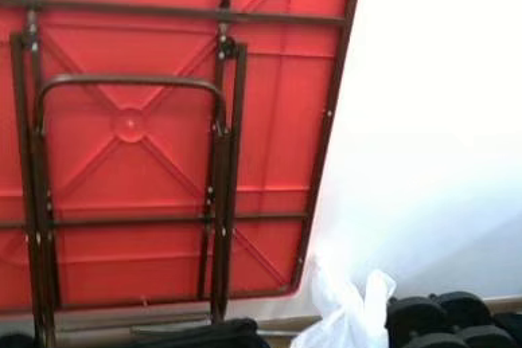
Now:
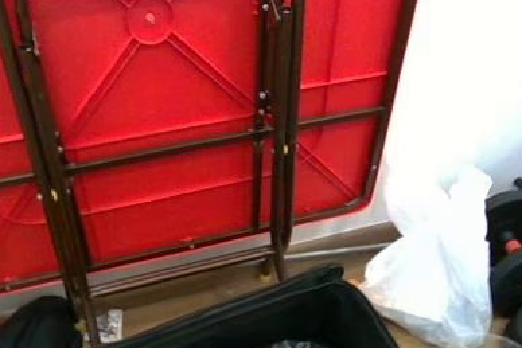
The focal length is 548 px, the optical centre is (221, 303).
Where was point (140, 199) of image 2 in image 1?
[107, 257]
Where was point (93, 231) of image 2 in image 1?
[65, 278]
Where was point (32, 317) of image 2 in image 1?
[3, 346]
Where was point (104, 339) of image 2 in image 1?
out of view
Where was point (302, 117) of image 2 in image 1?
[240, 211]
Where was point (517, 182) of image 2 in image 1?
[430, 296]
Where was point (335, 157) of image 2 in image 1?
[269, 249]
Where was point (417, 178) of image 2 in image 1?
[336, 274]
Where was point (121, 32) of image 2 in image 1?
[108, 131]
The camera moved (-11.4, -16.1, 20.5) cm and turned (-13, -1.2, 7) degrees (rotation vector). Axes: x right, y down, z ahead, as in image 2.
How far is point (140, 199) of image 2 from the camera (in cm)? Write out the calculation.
Same point in image 1: (107, 257)
Lens distortion: small
Corrected for the turn = (107, 257) rotated by (13, 1.2, -7) degrees = (102, 142)
Disparity in y = 142 - 199 = -57 px
Pixels from centre = 142 - 303 = -161 px
Depth = (focal length · move down - pixels from centre · move ahead) / disparity = (548 · (-16.1) - (-161) · 20.5) / (-57) = (-8822.8 - (-3300.5)) / (-57) = -5522.3 / (-57) = 96.9 cm
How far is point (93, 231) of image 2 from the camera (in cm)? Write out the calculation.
Same point in image 1: (65, 278)
Lens distortion: small
Corrected for the turn = (65, 278) rotated by (13, 1.2, -7) degrees = (63, 170)
Disparity in y = 170 - 231 = -61 px
Pixels from centre = 170 - 303 = -133 px
Depth = (focal length · move down - pixels from centre · move ahead) / disparity = (548 · (-16.1) - (-133) · 20.5) / (-61) = (-8822.8 - (-2726.5)) / (-61) = -6096.3 / (-61) = 99.9 cm
